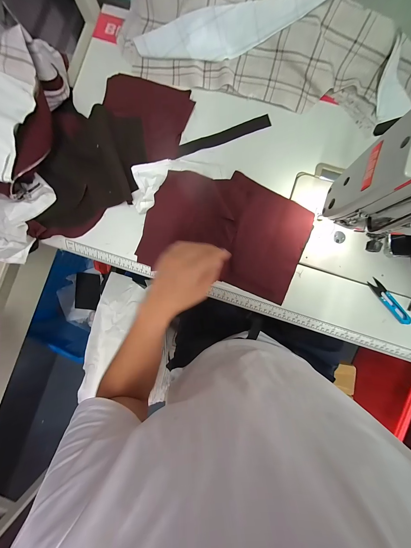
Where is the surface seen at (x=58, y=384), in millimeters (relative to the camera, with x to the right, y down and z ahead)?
(-994, 748, 1370)

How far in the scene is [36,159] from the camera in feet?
1.166

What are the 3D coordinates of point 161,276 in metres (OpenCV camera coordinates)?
(-0.067, 0.004, 0.306)

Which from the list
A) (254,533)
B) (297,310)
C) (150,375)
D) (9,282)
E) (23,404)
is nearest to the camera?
(254,533)

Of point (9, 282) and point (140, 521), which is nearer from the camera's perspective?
point (140, 521)

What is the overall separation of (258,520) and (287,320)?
1.042 ft

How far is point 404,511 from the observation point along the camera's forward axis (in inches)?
6.43

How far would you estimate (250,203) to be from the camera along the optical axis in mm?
402

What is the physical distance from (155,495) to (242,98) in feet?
1.949

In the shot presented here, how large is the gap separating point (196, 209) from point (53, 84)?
0.345 meters

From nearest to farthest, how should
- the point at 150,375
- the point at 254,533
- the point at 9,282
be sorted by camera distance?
the point at 254,533 < the point at 150,375 < the point at 9,282

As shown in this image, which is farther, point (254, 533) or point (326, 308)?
point (326, 308)

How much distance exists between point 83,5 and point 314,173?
57.8 cm

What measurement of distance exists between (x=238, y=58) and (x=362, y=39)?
0.221 m

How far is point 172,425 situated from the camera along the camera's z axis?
8.32 inches

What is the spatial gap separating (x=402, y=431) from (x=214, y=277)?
930mm

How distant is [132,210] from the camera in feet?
1.355

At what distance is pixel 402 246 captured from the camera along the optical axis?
1.268 ft

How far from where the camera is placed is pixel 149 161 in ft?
1.336

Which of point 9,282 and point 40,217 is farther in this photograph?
point 9,282

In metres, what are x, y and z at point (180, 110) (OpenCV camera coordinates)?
(-0.051, -0.333, 0.412)

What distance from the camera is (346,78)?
40.4 centimetres

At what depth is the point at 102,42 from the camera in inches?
16.69
